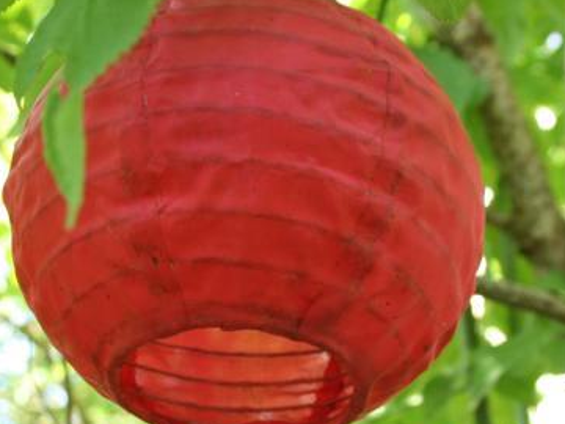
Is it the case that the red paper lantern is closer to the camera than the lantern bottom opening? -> yes
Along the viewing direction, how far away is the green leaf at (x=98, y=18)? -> 27 inches
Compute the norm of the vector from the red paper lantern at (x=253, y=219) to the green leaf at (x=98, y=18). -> 5 inches
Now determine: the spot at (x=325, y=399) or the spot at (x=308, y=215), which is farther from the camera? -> the spot at (x=325, y=399)
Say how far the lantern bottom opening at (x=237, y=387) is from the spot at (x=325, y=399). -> 2 inches
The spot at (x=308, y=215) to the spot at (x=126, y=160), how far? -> 3 inches
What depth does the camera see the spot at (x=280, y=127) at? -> 32 inches
